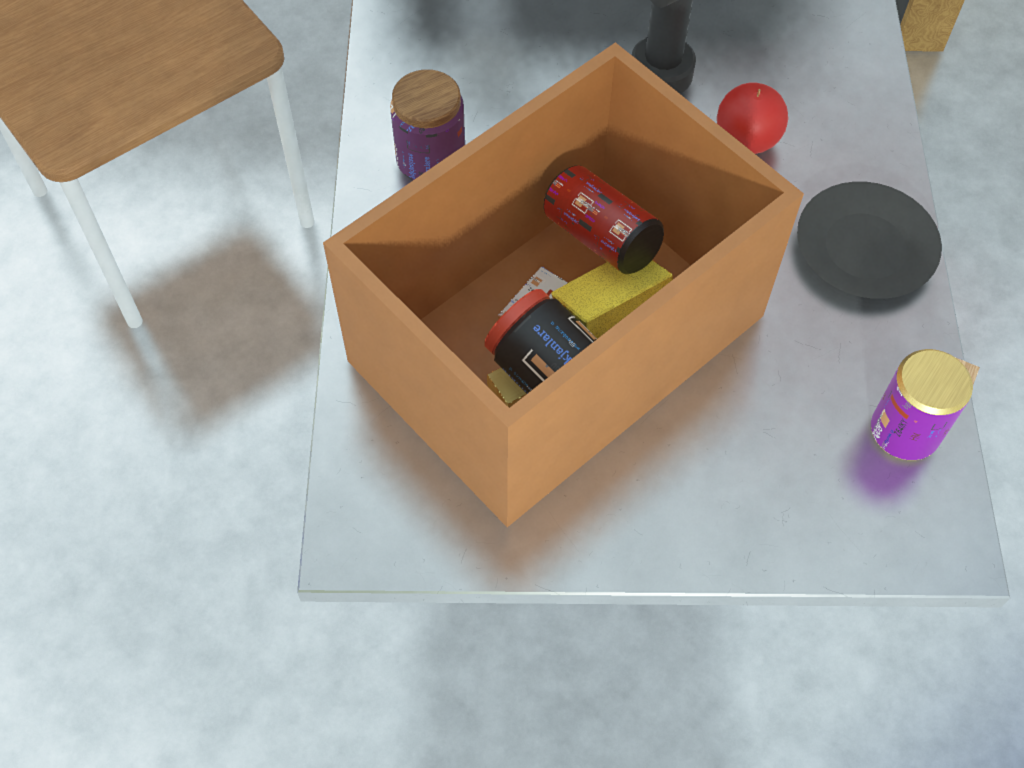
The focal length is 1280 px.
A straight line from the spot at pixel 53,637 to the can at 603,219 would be 1.3 m long.
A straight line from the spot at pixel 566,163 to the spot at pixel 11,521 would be 1.3 m long.
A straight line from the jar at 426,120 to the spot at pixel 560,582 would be 0.5 m long.
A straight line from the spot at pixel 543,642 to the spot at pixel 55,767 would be 0.8 m long.
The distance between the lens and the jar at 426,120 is 1.4 m.
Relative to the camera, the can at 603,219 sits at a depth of 1.3 m.
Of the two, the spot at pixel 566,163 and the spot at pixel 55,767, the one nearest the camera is the spot at pixel 566,163.
